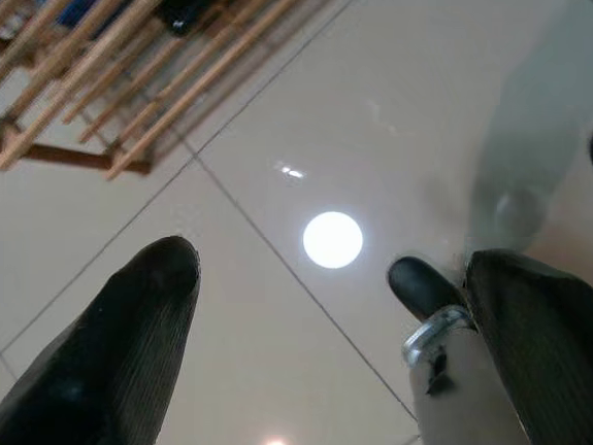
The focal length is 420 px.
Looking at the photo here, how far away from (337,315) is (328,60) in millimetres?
412

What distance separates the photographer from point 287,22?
0.672 meters

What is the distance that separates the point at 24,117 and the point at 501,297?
21.04 inches

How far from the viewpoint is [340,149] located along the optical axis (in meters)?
0.664

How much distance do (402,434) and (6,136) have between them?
0.668 metres

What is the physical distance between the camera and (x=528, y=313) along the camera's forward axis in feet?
0.247

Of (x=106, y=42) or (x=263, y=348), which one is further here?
(x=263, y=348)

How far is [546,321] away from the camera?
70 mm

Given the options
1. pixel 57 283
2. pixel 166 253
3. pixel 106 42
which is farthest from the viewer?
pixel 57 283

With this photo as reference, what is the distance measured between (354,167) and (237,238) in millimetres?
231

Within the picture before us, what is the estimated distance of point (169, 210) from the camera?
75.4 centimetres

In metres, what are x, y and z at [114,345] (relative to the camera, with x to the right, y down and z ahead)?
(-0.027, 0.018, 0.062)

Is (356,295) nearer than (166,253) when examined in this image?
No

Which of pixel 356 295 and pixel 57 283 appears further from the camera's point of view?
pixel 57 283

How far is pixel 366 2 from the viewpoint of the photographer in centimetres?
64.3

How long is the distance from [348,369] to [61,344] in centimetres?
65.5

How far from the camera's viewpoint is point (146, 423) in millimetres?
71

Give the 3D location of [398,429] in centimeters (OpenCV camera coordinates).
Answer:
(16.0, 32.5, 65.0)

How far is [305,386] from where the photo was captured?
0.692 metres

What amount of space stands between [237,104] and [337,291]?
0.353 meters

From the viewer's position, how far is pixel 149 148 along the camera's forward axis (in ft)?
2.474

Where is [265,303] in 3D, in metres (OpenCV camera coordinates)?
(-0.052, 0.137, 0.708)

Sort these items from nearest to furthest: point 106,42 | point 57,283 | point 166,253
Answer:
point 166,253
point 106,42
point 57,283
